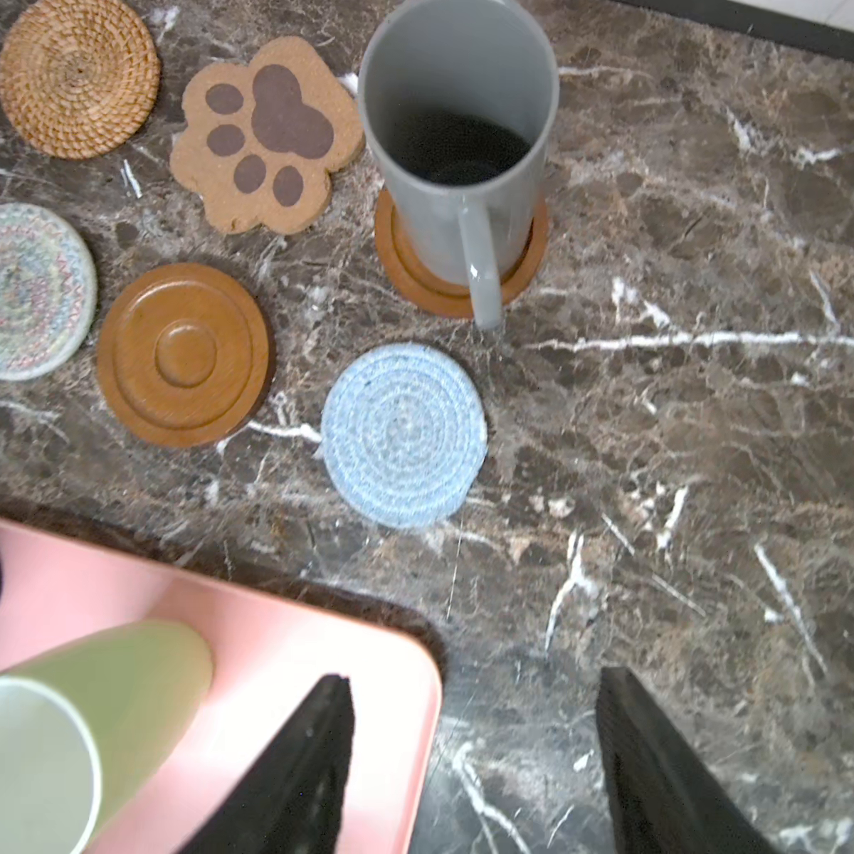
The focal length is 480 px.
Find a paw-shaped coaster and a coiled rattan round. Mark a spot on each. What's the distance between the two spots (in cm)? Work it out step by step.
Paw-shaped coaster: at (274, 126), depth ≈ 30.9 cm
Coiled rattan round: at (80, 58), depth ≈ 31.5 cm
Difference across the image ≈ 13.8 cm
Depth difference = 31.5 - 30.9 = 0.6 cm
Straight-line distance = √(difference across the image² + depth difference²) = √(13.8² + 0.6²) = 13.8 cm
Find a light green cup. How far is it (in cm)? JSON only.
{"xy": [37, 751], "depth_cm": 23.7}
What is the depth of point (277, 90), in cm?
31.0
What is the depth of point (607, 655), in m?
0.298
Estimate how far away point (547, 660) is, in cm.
29.9
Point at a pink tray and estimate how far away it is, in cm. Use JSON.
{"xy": [75, 588], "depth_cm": 30.4}
